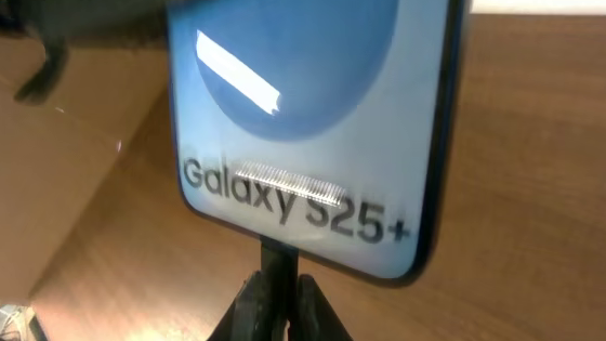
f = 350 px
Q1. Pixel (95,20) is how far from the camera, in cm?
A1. 8.8 centimeters

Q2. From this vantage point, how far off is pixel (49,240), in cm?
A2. 72.7 centimeters

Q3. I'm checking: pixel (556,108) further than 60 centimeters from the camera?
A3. no

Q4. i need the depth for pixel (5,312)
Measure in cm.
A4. 176.7 centimeters

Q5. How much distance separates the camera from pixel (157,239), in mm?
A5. 619 millimeters

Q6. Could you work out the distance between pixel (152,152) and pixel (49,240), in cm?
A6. 29.2 centimeters

